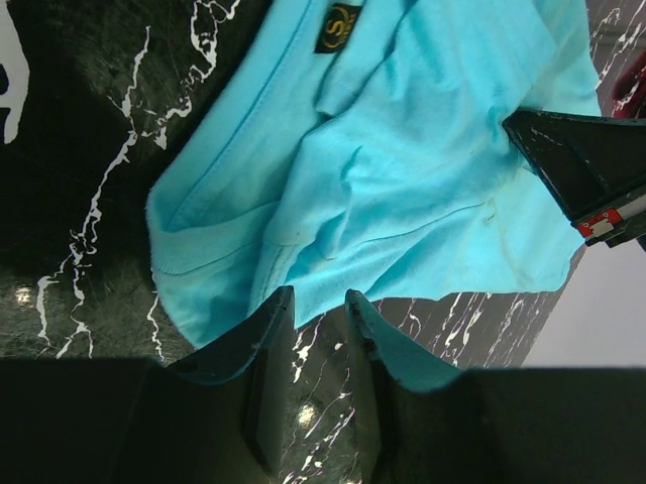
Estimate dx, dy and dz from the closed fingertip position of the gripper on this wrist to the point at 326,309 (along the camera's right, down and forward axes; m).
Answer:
(0.003, 0.014, 0.056)

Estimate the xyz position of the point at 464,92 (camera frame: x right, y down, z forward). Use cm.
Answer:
(7.2, -7.9, 20.2)

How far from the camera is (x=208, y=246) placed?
15.0 centimetres

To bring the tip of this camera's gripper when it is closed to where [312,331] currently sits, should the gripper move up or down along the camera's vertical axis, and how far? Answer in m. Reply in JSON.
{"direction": "down", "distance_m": 0.030}

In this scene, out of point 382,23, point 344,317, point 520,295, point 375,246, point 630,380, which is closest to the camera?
point 630,380

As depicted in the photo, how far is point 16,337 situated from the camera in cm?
11.9

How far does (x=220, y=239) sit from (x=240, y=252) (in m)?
0.01

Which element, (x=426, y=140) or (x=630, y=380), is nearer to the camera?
(x=630, y=380)

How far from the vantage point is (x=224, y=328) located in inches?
6.71

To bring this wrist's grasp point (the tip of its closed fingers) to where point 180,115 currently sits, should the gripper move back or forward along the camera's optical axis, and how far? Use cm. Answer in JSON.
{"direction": "back", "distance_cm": 2.6}

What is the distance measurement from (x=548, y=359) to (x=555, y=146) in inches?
25.62

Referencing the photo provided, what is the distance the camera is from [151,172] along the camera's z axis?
12.5 centimetres

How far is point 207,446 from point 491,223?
11.61 inches

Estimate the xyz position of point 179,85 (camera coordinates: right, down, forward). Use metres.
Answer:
(-0.044, -0.049, 0.119)

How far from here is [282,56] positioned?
0.450 ft

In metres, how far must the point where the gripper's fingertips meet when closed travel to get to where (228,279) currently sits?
0.04

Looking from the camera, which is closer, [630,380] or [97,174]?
[630,380]

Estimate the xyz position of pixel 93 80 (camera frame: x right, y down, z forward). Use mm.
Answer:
(-62, -44, 104)

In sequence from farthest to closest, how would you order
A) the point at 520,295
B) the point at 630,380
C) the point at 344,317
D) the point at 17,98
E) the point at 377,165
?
1. the point at 520,295
2. the point at 344,317
3. the point at 377,165
4. the point at 17,98
5. the point at 630,380

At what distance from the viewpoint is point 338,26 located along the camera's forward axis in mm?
146

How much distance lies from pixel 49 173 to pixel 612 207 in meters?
0.25

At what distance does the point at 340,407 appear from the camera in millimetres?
293

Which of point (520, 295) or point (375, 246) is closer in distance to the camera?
point (375, 246)

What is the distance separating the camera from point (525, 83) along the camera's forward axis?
243 mm

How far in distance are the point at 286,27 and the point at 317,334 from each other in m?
0.16

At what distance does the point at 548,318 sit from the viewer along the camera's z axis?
2.395 ft

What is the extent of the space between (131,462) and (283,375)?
0.08 m
